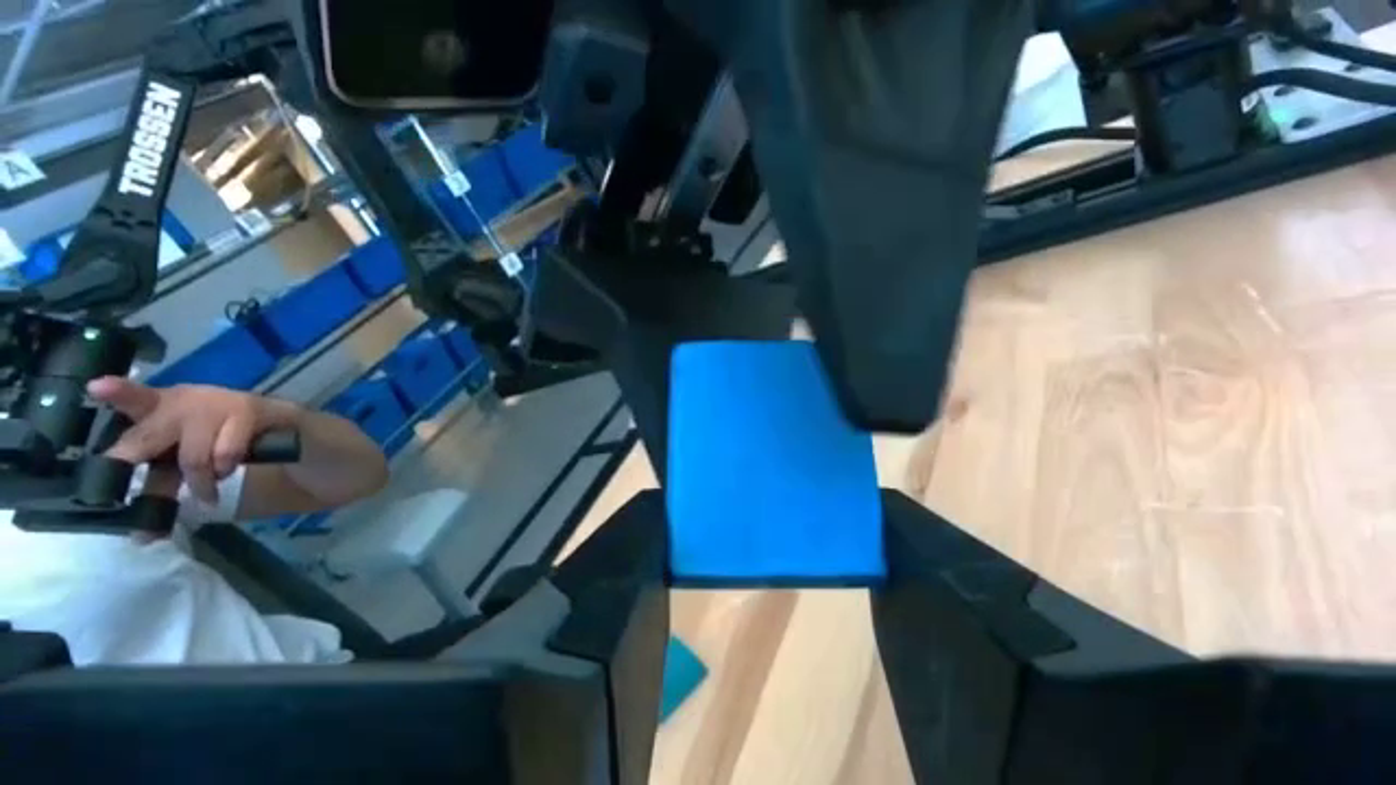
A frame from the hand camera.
Question: Determine whether the blue block at column 773, row 500 is wider than 12 millimetres. (Y/N)
Answer: Y

Question: Find the distance between the blue block at column 773, row 500 and the camera. No need to be exact. Spell it out.
Answer: Ninety-four millimetres

